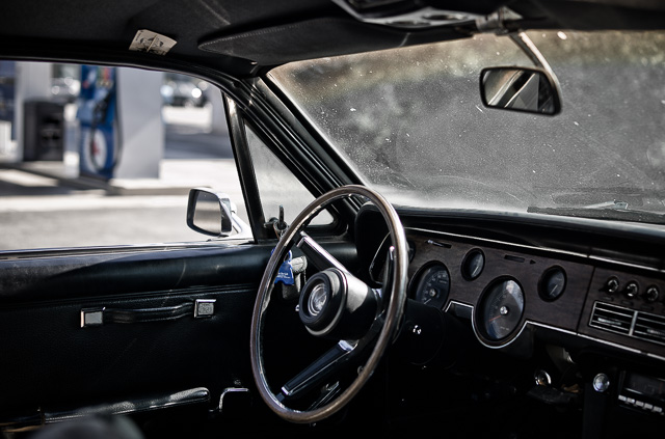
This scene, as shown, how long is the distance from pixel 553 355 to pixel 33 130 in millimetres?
12932

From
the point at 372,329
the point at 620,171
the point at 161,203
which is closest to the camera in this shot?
the point at 372,329

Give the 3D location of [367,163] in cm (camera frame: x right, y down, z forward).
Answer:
(14, -23, 327)

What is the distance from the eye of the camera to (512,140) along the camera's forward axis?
9.47 ft

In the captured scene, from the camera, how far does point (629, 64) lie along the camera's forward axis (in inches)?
97.7

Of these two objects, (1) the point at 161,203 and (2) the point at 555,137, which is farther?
(1) the point at 161,203

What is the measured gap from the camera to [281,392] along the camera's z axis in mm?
2438

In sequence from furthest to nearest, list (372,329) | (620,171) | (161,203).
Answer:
(161,203), (620,171), (372,329)

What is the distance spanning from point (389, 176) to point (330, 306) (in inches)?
46.3

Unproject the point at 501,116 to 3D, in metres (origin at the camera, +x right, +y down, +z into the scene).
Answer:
(0.60, -0.37, 2.84)

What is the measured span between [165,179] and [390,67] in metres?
10.1

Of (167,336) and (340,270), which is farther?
(167,336)

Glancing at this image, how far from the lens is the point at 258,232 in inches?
127

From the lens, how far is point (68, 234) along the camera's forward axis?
8.34 m

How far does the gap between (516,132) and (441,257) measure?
53 cm

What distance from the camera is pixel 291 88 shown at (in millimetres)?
3182

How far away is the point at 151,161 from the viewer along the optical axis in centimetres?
1218

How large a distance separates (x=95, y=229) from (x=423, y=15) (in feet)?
23.4

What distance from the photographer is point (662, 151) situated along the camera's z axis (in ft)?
8.38

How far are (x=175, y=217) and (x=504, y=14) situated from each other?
7.96 metres

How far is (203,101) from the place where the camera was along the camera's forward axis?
34531mm

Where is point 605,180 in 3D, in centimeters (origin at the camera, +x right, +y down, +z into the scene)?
(92, -13, 269)

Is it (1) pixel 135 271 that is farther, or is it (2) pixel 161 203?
(2) pixel 161 203
